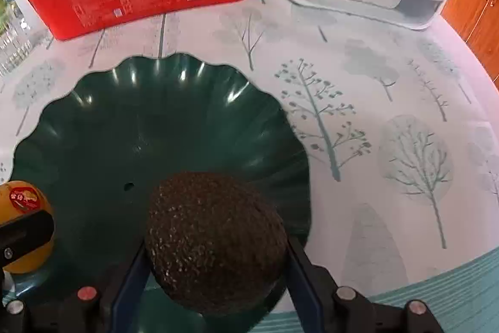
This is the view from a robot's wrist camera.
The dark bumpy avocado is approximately two inches in width.
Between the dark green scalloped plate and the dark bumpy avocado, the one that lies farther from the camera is the dark green scalloped plate.
